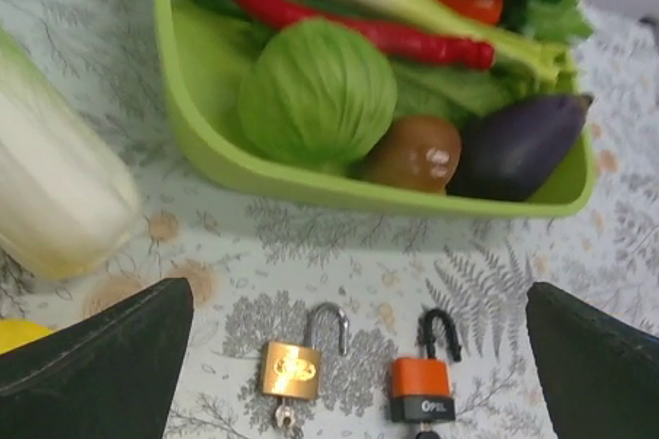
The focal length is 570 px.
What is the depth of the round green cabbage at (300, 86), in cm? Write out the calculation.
Actual span ≈ 8.9 cm
Opposite edges: (260, 55), (374, 144)
Apparent span = √((374 - 260)² + (144 - 55)²) = 145 px
Distance from the camera = focal length × actual span / apparent span = 570 × 8.9 / 145 = 35.0 cm
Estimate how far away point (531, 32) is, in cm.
49.9
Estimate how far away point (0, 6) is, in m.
0.335
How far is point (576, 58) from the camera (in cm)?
67.4
